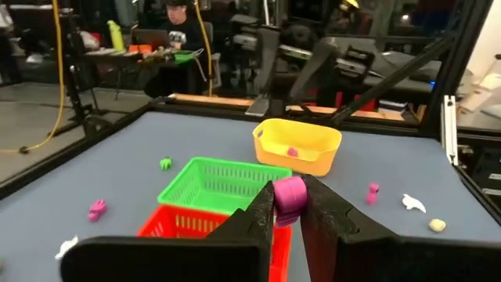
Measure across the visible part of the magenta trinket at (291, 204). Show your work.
Physical span ~ 2.0 cm
Opposite edges: (289, 177), (293, 223)
Span in the image = sqrt((293 - 289)**2 + (223 - 177)**2) = 46 px
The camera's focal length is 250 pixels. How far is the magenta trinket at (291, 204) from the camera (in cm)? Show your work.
Distance = focal length * physical span / span in the image = 250 * 2.0 / 46 = 10.9 cm
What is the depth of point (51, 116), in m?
2.970
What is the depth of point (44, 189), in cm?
40.4
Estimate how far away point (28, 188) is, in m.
0.404
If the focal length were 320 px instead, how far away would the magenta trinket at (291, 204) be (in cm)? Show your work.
Distance = focal length * physical span / span in the image = 320 * 2.0 / 46 = 13.9 cm
